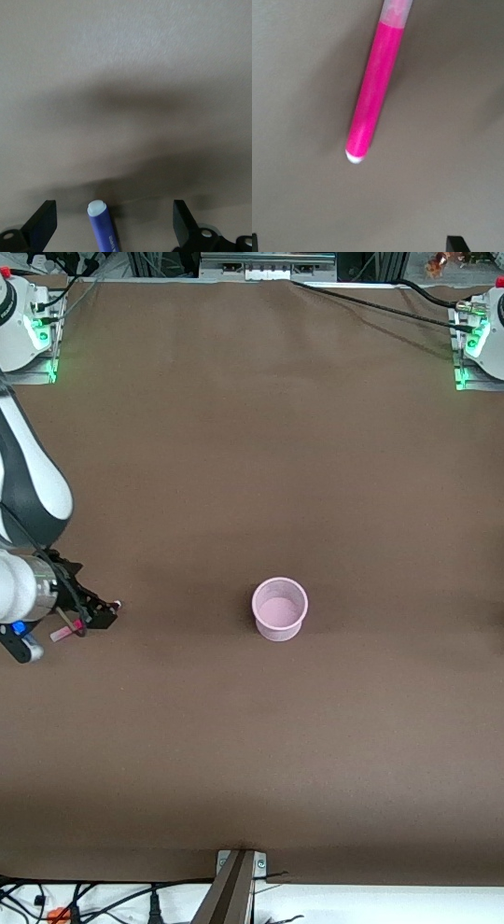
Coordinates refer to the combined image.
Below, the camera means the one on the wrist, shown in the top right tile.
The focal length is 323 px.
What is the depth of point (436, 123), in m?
0.229
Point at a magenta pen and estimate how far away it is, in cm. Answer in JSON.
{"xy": [376, 91], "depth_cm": 20.7}
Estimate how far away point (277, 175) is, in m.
0.245
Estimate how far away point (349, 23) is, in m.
0.192
